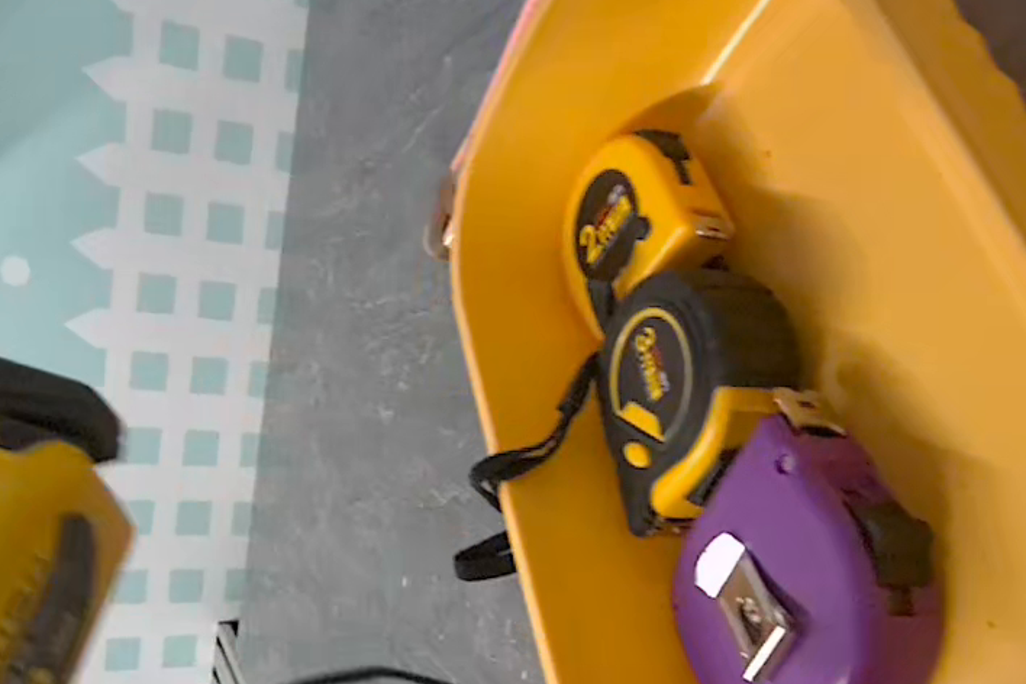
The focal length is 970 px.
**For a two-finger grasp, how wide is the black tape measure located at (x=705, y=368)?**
Around 6.1 centimeters, I'd say.

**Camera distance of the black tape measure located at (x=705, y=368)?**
27.0 centimeters, roughly.

